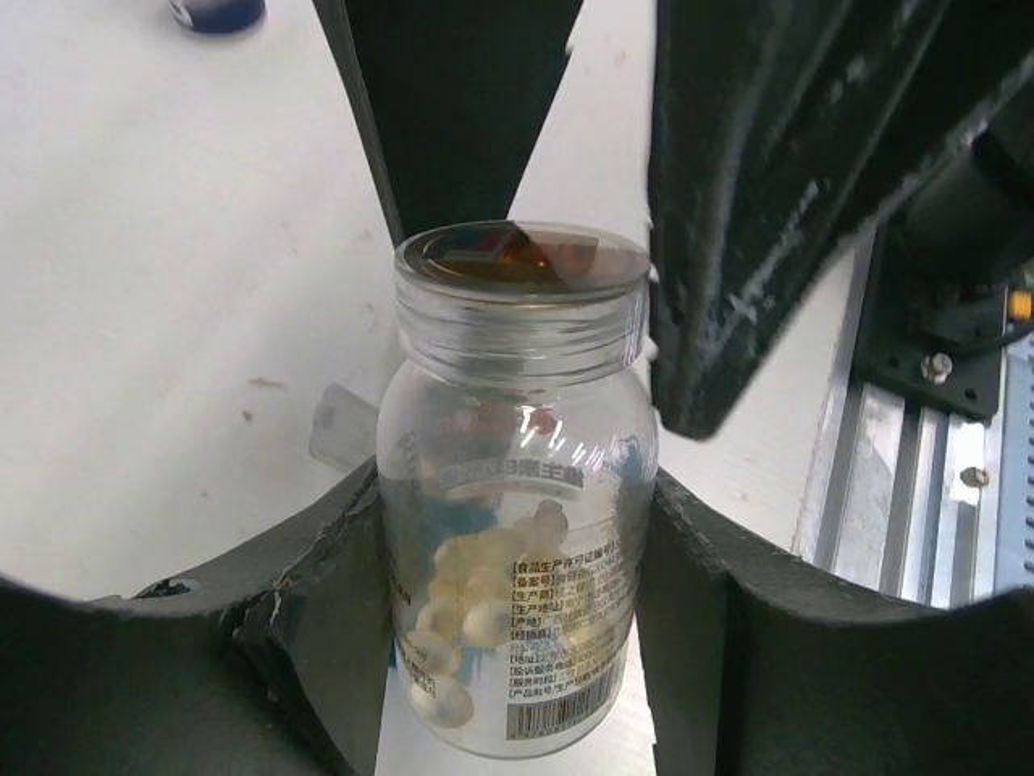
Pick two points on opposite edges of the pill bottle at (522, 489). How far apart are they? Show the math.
Actual span ≈ 4.6 cm
Edge pixels: (382, 489), (651, 489)
Apparent span = 651 - 382 = 269 px
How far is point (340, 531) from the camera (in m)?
0.097
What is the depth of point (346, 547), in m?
0.096
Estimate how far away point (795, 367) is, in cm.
30.6
